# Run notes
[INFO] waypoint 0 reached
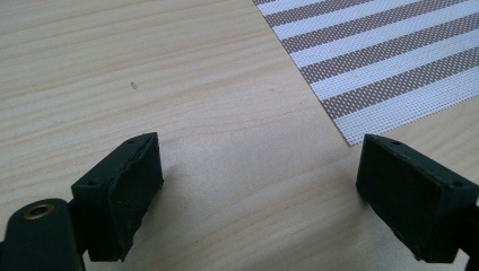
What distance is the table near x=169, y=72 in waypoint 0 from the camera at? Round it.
The scene depth at the table near x=169, y=72 in waypoint 0 is 13 centimeters.

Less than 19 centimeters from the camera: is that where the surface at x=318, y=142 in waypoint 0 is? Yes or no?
yes

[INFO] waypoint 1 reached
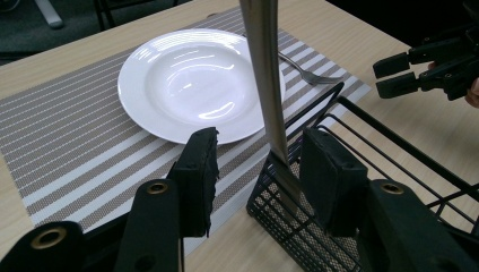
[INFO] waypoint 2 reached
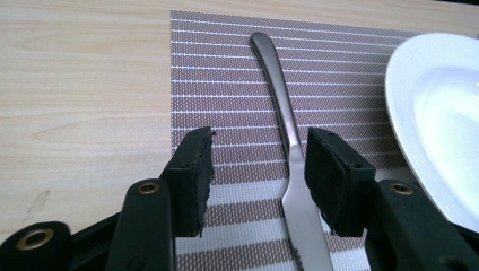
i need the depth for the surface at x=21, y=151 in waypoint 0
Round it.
In camera coordinates, the surface at x=21, y=151 in waypoint 0 has a depth of 11 centimeters.

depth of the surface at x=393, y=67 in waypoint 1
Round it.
Seen from the camera, the surface at x=393, y=67 in waypoint 1 lies at a depth of 32 centimeters.

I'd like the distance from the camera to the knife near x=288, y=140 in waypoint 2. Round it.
The knife near x=288, y=140 in waypoint 2 is at a depth of 16 centimeters.

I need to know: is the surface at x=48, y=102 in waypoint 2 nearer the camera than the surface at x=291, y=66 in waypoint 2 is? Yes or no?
yes

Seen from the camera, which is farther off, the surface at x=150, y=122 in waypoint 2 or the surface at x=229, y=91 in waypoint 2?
Of the surface at x=150, y=122 in waypoint 2 and the surface at x=229, y=91 in waypoint 2, the more distant from the viewpoint is the surface at x=229, y=91 in waypoint 2.

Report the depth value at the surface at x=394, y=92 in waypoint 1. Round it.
The surface at x=394, y=92 in waypoint 1 has a depth from the camera of 29 centimeters.

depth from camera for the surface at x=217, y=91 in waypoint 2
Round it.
From the look of it, the surface at x=217, y=91 in waypoint 2 is 18 centimeters from the camera.

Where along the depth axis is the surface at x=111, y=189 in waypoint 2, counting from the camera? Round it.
The scene depth at the surface at x=111, y=189 in waypoint 2 is 13 centimeters.

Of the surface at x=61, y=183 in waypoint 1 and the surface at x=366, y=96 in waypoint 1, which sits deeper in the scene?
Of the surface at x=61, y=183 in waypoint 1 and the surface at x=366, y=96 in waypoint 1, the one with the larger depth is the surface at x=366, y=96 in waypoint 1.

